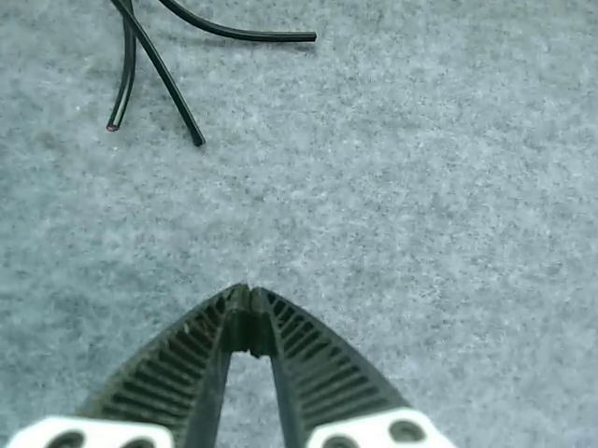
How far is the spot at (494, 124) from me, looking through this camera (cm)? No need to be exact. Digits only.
21
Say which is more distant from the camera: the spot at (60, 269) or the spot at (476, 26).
spot at (476, 26)
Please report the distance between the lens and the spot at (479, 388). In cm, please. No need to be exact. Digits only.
16
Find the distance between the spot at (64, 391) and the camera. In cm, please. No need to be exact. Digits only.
14
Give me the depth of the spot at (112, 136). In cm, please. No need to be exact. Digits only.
18
